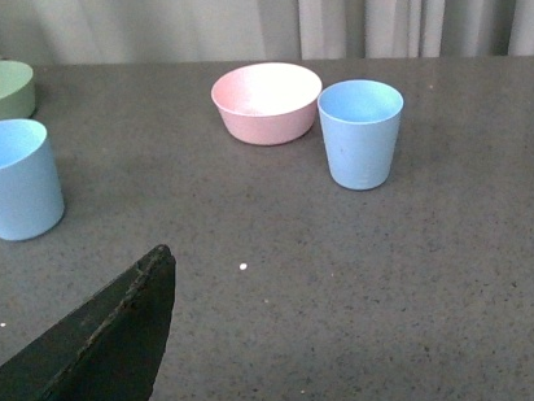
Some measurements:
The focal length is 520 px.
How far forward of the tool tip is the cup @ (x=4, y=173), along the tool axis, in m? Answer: 0.247 meters
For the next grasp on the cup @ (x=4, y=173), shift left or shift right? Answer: left
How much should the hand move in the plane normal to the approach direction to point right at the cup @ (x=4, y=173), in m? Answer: 0.266 meters to the left and 0.146 meters down
